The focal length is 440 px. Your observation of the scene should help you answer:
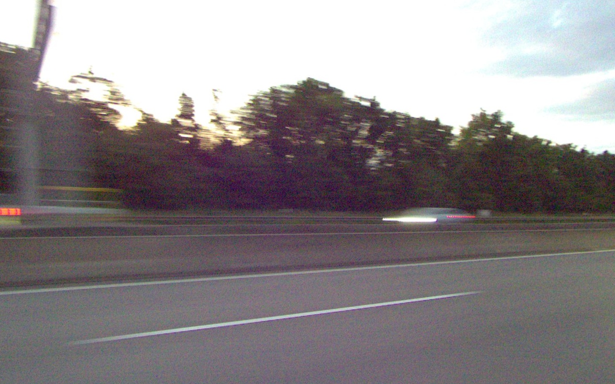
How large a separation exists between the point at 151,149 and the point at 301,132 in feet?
68.0

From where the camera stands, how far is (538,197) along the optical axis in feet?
228

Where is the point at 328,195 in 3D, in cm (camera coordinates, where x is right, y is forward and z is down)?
(210, 4495, 32)

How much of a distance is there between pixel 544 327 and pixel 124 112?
36.2 m

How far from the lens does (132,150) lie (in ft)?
105

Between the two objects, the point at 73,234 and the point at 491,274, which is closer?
the point at 73,234

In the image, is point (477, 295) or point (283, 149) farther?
point (283, 149)

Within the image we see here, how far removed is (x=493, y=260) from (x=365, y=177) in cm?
3514

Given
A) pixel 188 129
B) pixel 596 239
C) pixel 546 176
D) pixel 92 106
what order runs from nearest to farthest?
pixel 596 239 → pixel 92 106 → pixel 188 129 → pixel 546 176

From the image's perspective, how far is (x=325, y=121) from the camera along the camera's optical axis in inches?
1827

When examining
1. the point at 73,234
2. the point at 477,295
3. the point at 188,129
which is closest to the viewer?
the point at 477,295

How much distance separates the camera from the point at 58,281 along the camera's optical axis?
7.88 meters

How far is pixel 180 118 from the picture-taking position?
139ft

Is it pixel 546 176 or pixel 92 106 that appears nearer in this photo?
pixel 92 106

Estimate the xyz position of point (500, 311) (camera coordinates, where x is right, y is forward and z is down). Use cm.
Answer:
(292, 684, 176)

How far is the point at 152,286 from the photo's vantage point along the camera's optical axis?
26.3 ft

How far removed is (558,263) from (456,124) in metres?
47.1

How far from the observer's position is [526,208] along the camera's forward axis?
229 feet

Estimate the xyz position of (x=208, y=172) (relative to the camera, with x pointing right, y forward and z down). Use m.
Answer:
(-8.92, 38.67, -1.74)

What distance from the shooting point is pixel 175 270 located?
922 cm

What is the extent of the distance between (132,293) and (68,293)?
1073 millimetres

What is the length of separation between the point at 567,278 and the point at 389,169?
44.0 meters

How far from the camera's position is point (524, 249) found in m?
17.2
